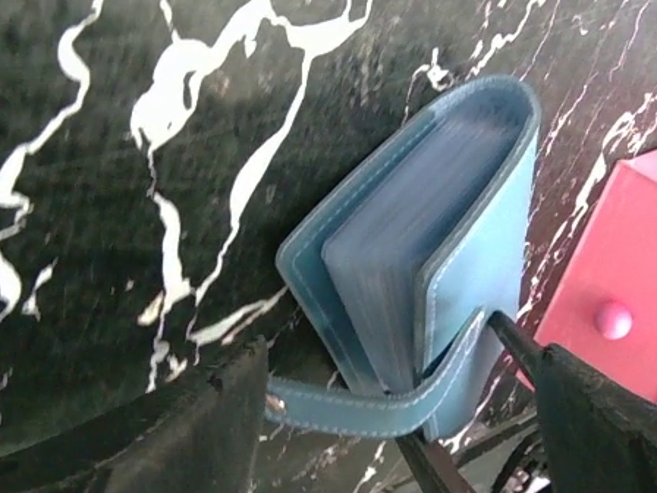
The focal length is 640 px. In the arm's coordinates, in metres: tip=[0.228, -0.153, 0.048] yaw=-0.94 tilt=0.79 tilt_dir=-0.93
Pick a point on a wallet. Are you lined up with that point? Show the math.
Wallet: at (399, 261)
Going straight down, the gripper lands at: (336, 299)
Offset right in the picture ≈ 0.010 m
Offset up in the picture ≈ 0.016 m
Picture right, in the arm's axes = (cos(yaw), sin(yaw)) = (cos(-0.94), sin(-0.94)) = (0.590, -0.808)
Picture up, in the arm's axes = (-sin(yaw), cos(yaw)) = (0.808, 0.590)
Move = offset right × picture right + offset up × picture up = 0.010 × (0.590, -0.808) + 0.016 × (0.808, 0.590) = (0.019, 0.001) m
New position = tip + move = (0.228, -0.153) + (0.019, 0.001) = (0.247, -0.152) m
Length of the move = √(0.019² + 0.001²) = 0.019 m
Lined up (within 0.02 m)? 0.019 < 0.02, so yes
